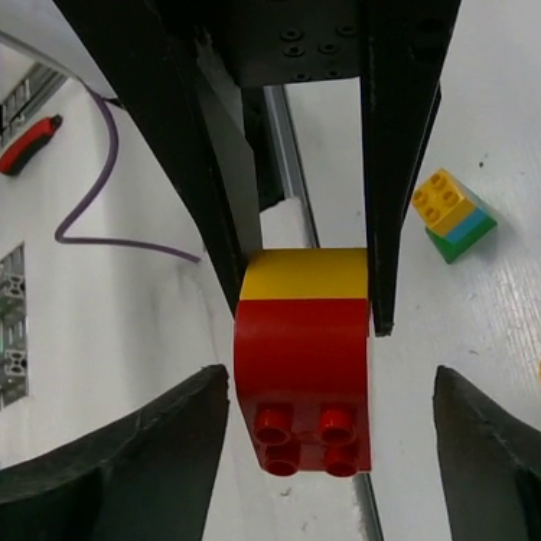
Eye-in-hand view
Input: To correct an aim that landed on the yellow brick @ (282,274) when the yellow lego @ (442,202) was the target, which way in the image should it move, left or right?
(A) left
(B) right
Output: (B)
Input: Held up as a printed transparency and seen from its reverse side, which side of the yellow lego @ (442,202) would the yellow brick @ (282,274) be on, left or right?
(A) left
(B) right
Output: (B)
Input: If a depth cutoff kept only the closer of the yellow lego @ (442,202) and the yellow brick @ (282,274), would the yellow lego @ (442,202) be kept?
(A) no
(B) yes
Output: (A)
